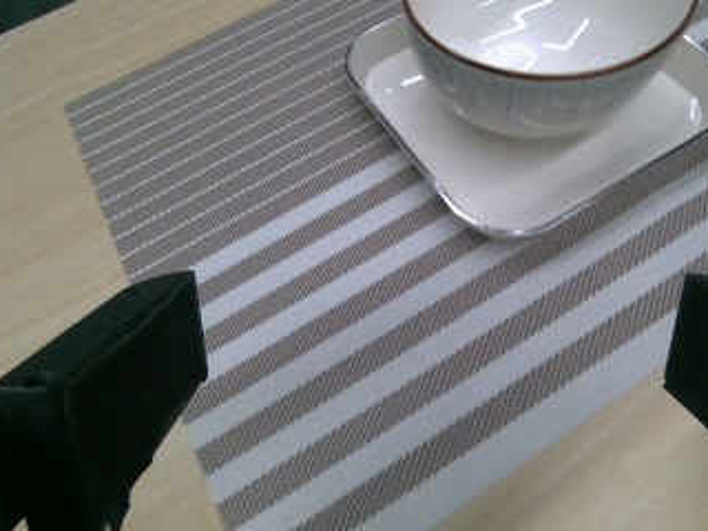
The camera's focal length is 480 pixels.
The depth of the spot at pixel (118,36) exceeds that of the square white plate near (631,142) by 105 mm.
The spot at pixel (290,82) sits 280 mm from the camera.
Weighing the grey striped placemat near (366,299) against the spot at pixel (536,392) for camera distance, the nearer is the spot at pixel (536,392).
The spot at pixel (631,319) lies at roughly 187 mm from the camera.
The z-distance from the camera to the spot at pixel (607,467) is 166 mm.
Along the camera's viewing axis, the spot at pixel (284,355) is 207 mm out.
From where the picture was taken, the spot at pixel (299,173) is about 249 mm away.
